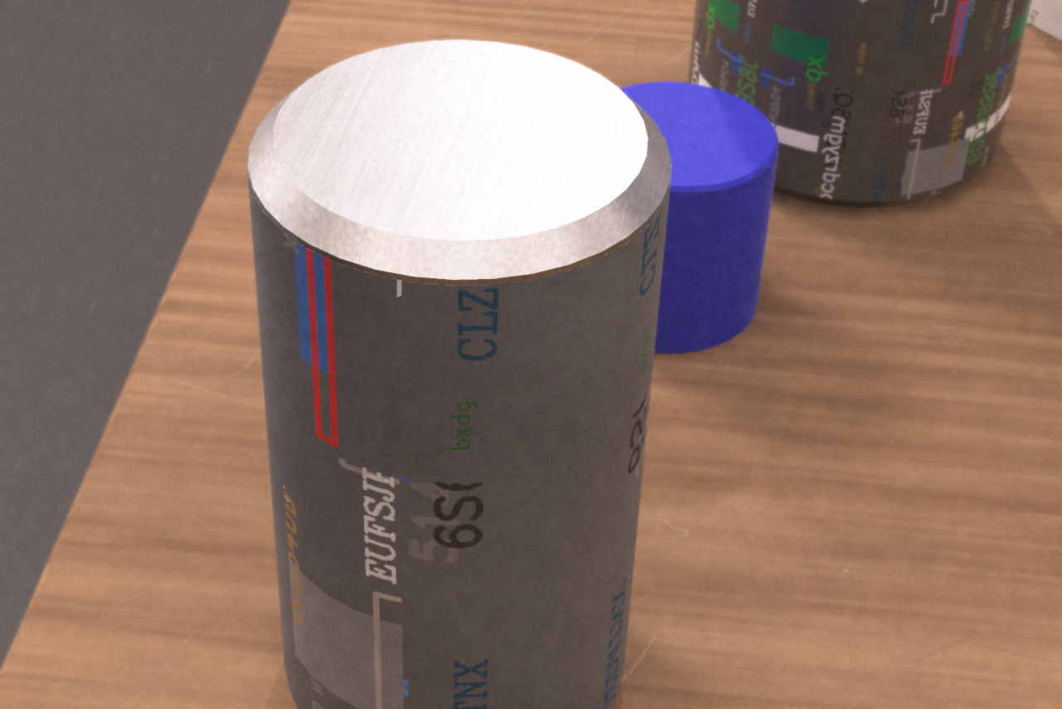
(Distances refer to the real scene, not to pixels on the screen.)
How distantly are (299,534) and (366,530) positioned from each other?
1.9cm

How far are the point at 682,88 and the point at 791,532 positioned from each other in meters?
0.115

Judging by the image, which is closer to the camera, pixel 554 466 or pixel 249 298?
pixel 554 466

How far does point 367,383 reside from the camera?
0.279 metres

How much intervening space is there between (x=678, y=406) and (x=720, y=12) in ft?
0.373

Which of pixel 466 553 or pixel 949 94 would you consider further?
pixel 949 94

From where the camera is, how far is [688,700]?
358 mm

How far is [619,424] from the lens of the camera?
0.979 ft

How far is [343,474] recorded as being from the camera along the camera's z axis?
294mm

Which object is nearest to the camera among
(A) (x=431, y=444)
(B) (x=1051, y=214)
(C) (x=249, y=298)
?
(A) (x=431, y=444)

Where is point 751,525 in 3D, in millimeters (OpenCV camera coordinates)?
(47, 37, 396)

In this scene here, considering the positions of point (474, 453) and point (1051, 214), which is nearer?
point (474, 453)

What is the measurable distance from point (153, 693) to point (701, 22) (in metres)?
0.237

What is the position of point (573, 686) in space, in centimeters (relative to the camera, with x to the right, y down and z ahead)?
(0.8, 5.9, 33.0)

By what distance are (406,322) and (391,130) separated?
0.035 metres

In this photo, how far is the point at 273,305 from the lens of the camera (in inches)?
11.28

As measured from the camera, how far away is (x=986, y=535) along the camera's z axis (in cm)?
39.7

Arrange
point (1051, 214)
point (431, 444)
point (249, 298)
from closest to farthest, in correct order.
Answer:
1. point (431, 444)
2. point (249, 298)
3. point (1051, 214)

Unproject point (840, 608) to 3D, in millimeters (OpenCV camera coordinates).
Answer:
(63, 52, 378)

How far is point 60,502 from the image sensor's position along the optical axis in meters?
1.382

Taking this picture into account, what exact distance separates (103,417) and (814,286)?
1.077 meters

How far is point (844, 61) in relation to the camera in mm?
460

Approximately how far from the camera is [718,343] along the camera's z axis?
1.452 ft
